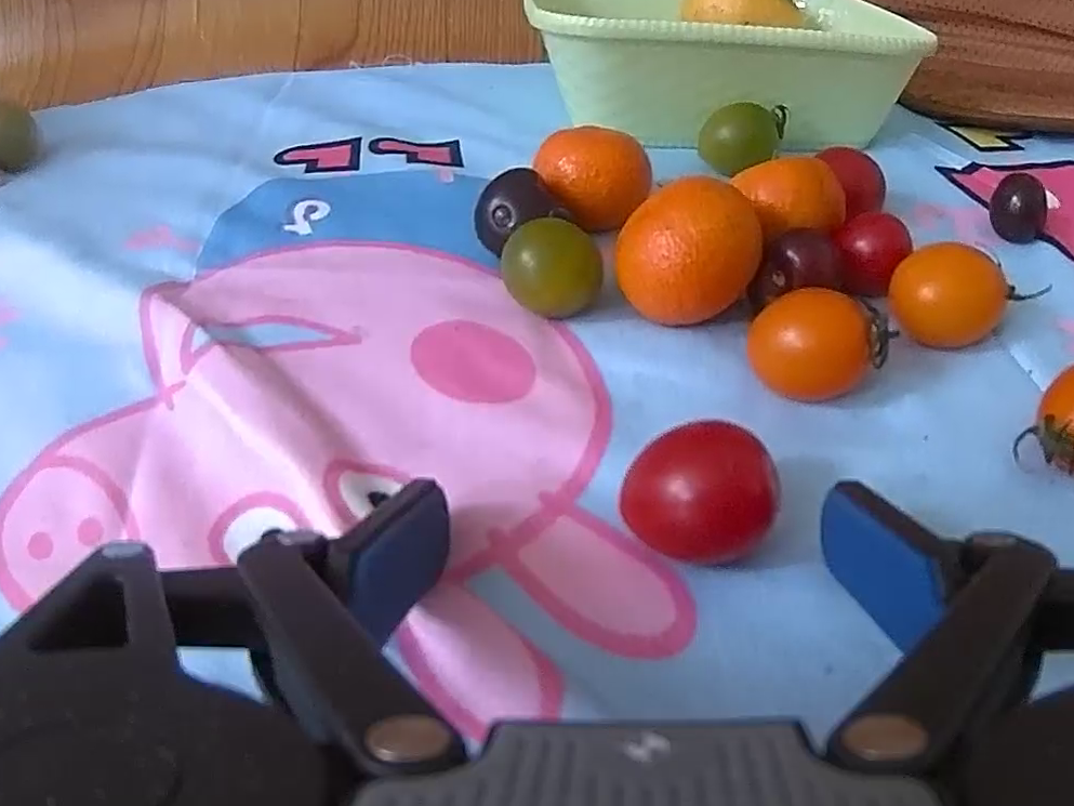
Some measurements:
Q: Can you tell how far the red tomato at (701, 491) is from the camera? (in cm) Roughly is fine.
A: 14 cm
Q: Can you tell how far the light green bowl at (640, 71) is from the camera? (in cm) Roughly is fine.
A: 29 cm
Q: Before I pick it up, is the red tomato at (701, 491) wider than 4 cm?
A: no
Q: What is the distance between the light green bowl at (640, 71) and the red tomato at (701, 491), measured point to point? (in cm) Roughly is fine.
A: 19 cm
